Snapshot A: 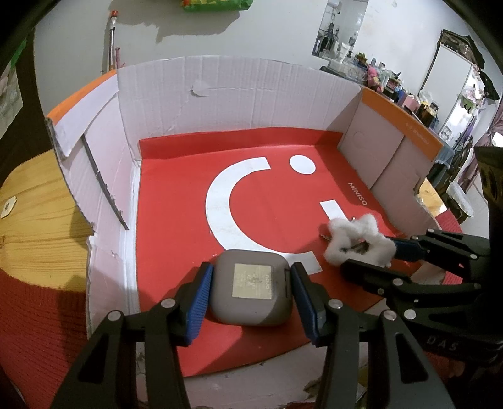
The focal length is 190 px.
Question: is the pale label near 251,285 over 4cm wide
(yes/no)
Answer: no

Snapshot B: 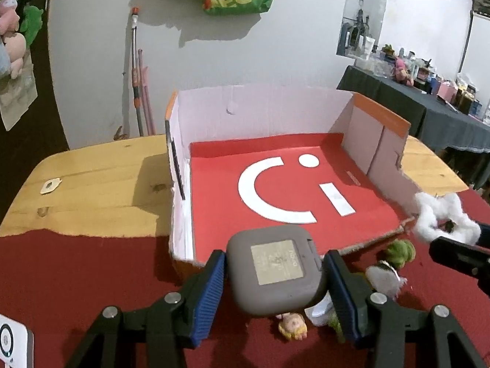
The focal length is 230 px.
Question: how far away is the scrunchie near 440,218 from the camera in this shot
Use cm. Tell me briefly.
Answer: Roughly 14.1cm from the viewpoint.

